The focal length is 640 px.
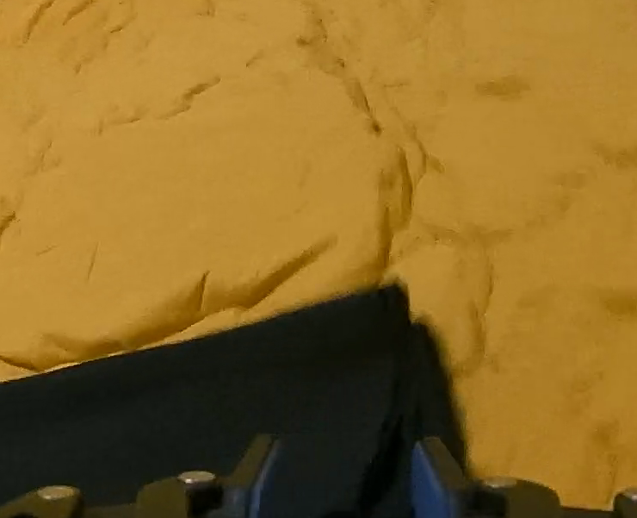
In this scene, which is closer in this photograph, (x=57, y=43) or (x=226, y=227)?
(x=226, y=227)

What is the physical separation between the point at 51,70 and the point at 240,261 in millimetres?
841

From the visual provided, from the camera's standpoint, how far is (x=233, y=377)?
0.26 m

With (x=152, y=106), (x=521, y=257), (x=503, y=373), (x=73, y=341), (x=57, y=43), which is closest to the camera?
(x=503, y=373)

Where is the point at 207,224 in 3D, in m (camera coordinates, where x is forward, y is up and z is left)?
(0.400, 0.022, 0.069)

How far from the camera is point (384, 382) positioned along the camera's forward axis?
22.5 cm

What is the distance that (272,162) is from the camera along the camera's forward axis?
432mm

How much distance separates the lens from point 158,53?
31.19 inches

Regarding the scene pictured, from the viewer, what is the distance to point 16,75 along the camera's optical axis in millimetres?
1075

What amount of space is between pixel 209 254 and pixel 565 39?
0.31 metres

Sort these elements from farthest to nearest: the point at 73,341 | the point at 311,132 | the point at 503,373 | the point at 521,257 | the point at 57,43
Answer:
1. the point at 57,43
2. the point at 311,132
3. the point at 73,341
4. the point at 521,257
5. the point at 503,373

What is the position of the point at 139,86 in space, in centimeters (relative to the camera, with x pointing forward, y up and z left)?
(71.1, 20.1, 20.8)

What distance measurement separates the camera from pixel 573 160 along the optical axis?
32.3 centimetres

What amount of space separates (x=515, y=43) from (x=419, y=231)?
0.750 ft

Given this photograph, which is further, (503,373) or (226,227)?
(226,227)

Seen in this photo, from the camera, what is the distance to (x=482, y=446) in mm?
213

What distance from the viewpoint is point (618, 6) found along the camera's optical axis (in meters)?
0.48

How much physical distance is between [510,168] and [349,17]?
0.37 m

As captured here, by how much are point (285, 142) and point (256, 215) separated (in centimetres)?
8.3

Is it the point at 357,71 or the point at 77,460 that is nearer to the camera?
the point at 77,460

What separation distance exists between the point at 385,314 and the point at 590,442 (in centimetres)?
10.0

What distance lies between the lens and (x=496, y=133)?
371 mm

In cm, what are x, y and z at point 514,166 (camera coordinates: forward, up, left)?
(33.8, 5.1, -10.6)
